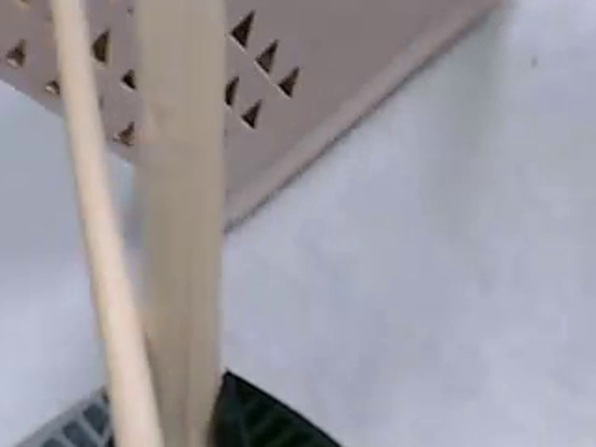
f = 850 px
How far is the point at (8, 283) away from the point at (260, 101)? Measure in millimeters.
Approximately 132 millimeters
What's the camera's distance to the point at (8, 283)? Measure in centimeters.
Approximately 31.7 centimeters
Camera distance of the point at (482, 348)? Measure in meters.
Approximately 0.256 meters
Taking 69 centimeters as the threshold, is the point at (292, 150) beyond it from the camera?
Nope
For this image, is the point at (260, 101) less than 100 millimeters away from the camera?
Nope
